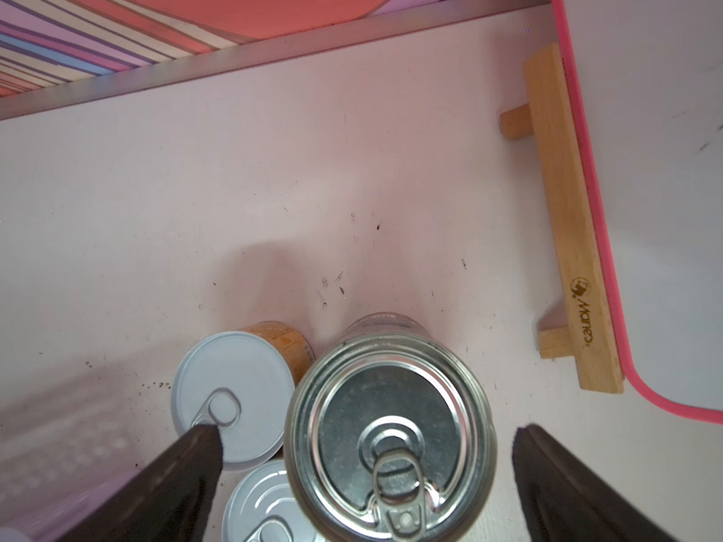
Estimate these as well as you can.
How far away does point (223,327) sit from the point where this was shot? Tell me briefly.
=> The depth of point (223,327) is 24.7cm.
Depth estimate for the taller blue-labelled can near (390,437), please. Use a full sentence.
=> The estimated depth of the taller blue-labelled can near (390,437) from the camera is 12.7cm.
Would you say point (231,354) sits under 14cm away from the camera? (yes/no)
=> No
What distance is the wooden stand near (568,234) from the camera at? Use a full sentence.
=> The wooden stand near (568,234) appears at a camera distance of 17.3cm.
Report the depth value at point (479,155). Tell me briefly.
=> The image puts point (479,155) at a depth of 23.8cm.
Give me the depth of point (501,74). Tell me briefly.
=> From the viewpoint of this photo, point (501,74) is 24.0cm away.
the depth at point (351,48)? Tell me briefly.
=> From the viewpoint of this photo, point (351,48) is 25.5cm away.
